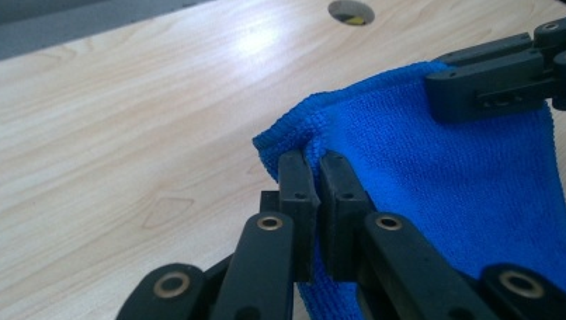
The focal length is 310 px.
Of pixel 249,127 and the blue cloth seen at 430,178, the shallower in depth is the blue cloth seen at 430,178.
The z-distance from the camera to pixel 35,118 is 20.5 cm.
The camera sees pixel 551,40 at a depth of 11.2 cm.
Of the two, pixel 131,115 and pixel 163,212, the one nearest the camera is pixel 163,212.
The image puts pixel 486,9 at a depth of 34.8 cm.
